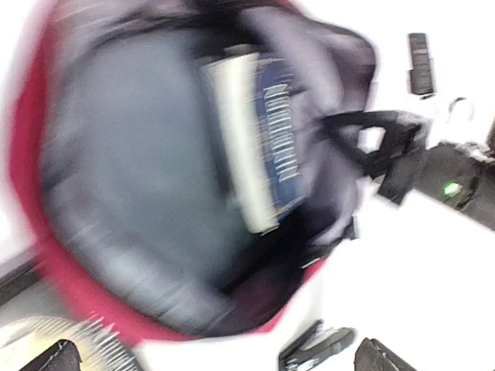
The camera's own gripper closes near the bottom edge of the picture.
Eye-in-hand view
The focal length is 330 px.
(1) whats the distance gripper tips -> the bag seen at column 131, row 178
Tell me briefly.
Solution: 0.162 m in a straight line.
